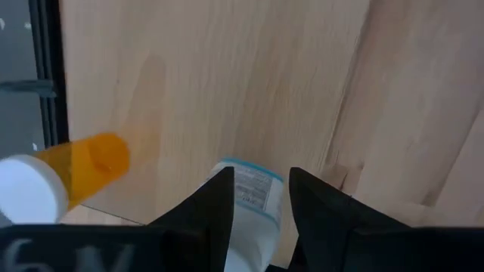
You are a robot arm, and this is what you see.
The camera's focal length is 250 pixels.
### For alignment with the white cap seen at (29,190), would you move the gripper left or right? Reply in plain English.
The lateral correction needed for the white cap seen at (29,190) is to the left.

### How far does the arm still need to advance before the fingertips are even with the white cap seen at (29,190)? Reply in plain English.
Only counting the approach direction, the white cap seen at (29,190) is forward of the fingertip plane by 1.7 cm.

